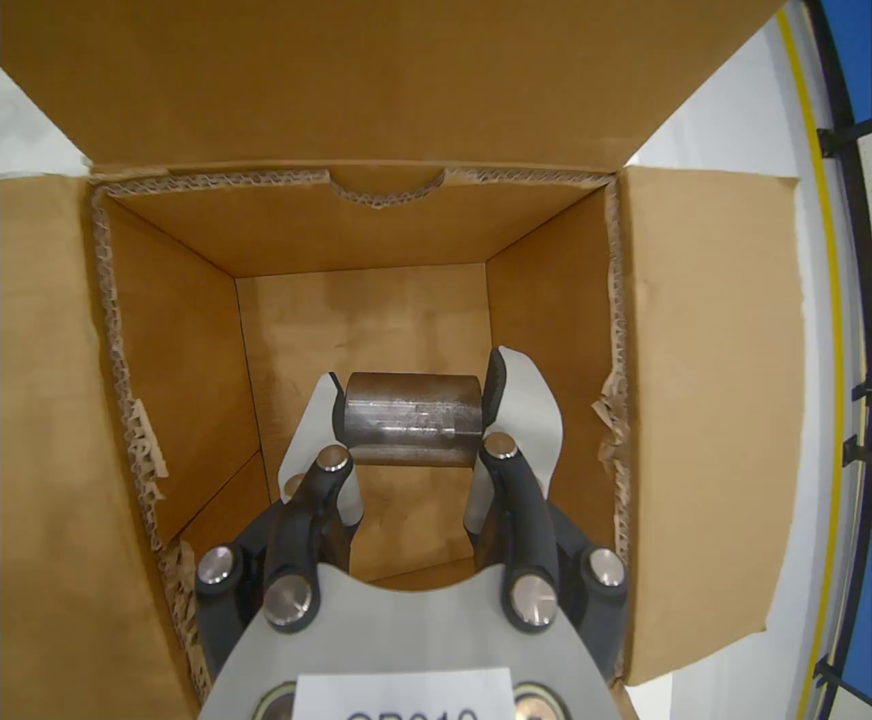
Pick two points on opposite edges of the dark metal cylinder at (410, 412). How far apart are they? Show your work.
Real size ≈ 3.2 cm
Edges: (409, 466), (412, 373)
Size in pixels = sqrt((412 - 409)^2 + (466 - 373)^2) = 93 px
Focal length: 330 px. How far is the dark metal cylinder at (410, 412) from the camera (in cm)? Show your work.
Distance = focal length * real size / size in pixels = 330 * 3.2 / 93 = 11.4 cm
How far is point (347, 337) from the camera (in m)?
0.290
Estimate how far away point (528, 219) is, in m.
0.204
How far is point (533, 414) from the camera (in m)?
0.086
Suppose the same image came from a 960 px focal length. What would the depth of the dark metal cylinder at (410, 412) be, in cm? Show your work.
Distance = focal length * real size / size in pixels = 960 * 3.2 / 93 = 33.0 cm
